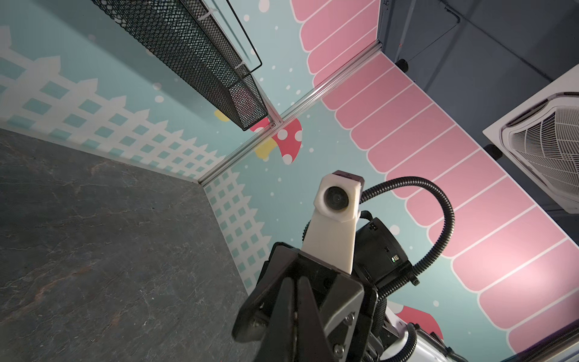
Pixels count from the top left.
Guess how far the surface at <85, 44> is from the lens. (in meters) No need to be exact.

Roughly 0.38 m.

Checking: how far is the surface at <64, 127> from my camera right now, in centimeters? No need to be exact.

I'd estimate 47 cm.

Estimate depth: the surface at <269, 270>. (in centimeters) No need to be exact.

15 cm.

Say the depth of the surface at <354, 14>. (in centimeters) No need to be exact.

The camera is 68 cm from the surface at <354, 14>.

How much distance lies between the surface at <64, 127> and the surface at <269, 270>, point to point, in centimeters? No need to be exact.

Approximately 63 cm.

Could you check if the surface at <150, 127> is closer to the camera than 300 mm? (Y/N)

N.

